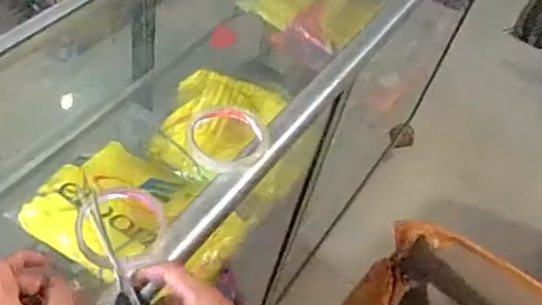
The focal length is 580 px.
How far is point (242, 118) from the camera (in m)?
0.645
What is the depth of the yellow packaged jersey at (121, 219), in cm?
81.2
